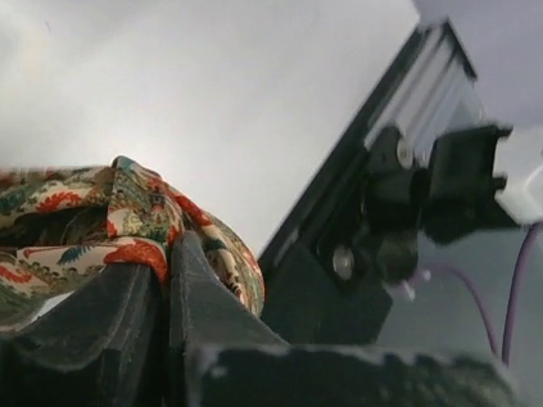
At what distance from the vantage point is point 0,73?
1.088ft

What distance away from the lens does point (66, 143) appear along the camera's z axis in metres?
0.36

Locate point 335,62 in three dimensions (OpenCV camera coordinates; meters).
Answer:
(0.064, -0.146, 0.583)

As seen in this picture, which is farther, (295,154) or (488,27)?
(488,27)

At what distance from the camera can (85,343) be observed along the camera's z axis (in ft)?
0.24

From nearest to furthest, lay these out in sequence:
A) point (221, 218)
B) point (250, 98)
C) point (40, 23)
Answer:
1. point (40, 23)
2. point (221, 218)
3. point (250, 98)

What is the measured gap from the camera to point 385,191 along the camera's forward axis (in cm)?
54.8

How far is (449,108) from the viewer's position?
736mm

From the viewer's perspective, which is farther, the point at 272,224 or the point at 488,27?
the point at 488,27

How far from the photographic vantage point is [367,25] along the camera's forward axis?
2.072 ft

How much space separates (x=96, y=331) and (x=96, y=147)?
31.9cm

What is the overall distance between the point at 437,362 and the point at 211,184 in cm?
41.7

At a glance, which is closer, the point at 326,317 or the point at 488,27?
the point at 326,317

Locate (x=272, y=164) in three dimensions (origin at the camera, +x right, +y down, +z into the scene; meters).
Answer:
(0.000, -0.035, 0.501)

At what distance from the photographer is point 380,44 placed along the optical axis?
64.7cm

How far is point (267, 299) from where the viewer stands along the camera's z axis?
18.60 inches

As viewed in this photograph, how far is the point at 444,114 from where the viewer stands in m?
0.72

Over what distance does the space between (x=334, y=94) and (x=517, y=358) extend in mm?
450

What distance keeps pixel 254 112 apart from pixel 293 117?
50mm

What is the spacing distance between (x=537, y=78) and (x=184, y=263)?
73.2 centimetres

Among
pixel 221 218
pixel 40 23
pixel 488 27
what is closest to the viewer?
pixel 40 23

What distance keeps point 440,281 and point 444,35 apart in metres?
0.31

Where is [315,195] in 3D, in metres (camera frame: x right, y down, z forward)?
(0.039, -0.008, 0.535)
